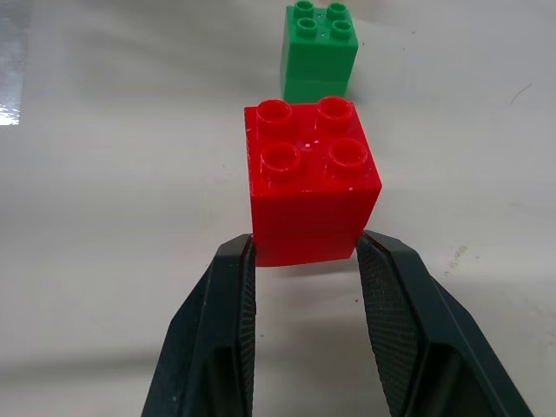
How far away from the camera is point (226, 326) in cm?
6.2

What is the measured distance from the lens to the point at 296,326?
95 mm

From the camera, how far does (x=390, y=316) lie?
0.233ft

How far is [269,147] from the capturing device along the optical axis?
82mm

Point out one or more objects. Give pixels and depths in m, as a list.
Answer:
- red cube (309,177): 0.082 m

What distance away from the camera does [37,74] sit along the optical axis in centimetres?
17.6

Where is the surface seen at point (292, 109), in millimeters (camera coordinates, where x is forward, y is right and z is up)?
(94, 5, 28)

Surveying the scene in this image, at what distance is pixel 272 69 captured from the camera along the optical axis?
188mm

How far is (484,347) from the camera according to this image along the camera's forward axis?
0.060 metres

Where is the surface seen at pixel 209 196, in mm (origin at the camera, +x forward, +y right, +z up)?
(138, -26, 5)

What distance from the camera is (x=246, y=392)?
0.212 feet

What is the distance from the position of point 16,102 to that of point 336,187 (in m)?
0.169

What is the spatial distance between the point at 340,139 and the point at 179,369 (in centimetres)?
6.0

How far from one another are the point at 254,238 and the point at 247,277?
1.9 cm

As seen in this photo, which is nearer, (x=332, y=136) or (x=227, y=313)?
(x=227, y=313)

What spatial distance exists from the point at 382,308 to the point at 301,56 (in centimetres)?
11.7

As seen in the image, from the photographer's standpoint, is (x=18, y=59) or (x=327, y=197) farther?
(x=18, y=59)

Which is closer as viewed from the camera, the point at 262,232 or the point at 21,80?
the point at 262,232
